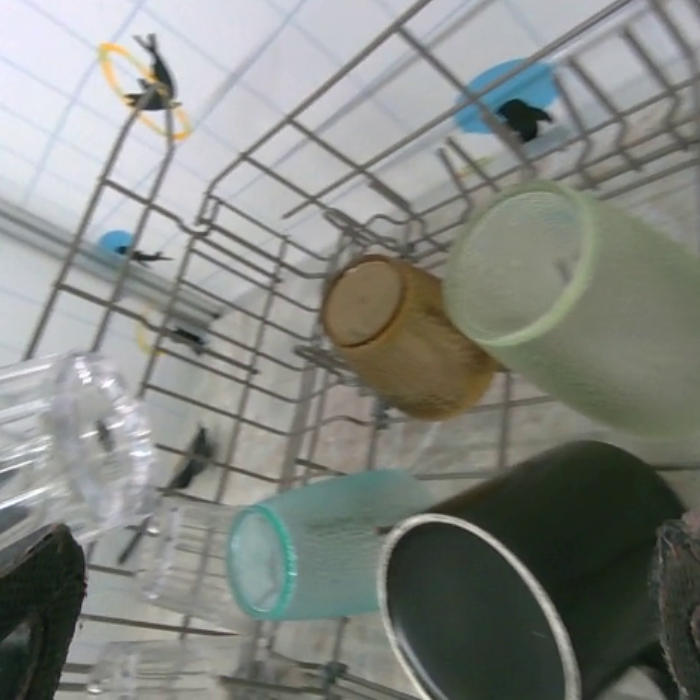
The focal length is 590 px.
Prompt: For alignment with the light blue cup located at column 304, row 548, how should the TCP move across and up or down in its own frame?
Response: 2.6 cm left and 13.5 cm down

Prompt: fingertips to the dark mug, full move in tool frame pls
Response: 4.7 cm right, 7.6 cm down and 5.7 cm forward

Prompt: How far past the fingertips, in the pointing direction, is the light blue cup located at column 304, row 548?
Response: 13.3 cm

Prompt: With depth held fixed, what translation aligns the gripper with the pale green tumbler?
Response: 6.1 cm right and 1.0 cm up

